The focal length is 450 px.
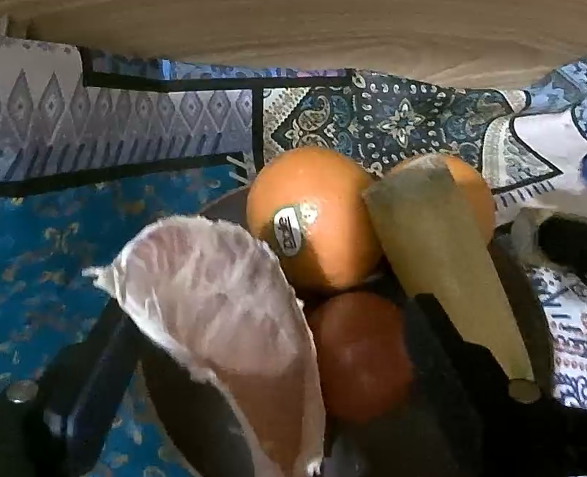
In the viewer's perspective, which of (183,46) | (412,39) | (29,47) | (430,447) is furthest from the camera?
(412,39)

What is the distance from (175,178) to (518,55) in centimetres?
31.7

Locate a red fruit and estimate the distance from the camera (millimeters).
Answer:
(363,357), 157 millimeters

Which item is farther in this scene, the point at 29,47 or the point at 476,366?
the point at 29,47

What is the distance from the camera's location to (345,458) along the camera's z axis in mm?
165

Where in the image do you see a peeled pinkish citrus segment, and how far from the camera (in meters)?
(224, 320), 0.120 meters

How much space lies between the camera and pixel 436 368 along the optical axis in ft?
0.310

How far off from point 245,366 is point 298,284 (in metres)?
0.071

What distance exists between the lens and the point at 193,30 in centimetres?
24.6

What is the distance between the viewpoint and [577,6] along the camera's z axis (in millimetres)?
324

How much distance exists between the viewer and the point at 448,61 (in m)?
0.328

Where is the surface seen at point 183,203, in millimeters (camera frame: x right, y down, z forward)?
(-63, -20, 254)

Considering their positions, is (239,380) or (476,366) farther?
(239,380)

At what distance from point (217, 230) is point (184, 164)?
14.5 centimetres

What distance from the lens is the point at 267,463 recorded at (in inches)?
4.92

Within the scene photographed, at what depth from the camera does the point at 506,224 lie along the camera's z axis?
0.880 ft

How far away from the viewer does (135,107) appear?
22.1 cm

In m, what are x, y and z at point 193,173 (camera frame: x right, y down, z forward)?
(-0.059, -0.038, 0.259)

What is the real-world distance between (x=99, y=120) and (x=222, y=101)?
8.6cm
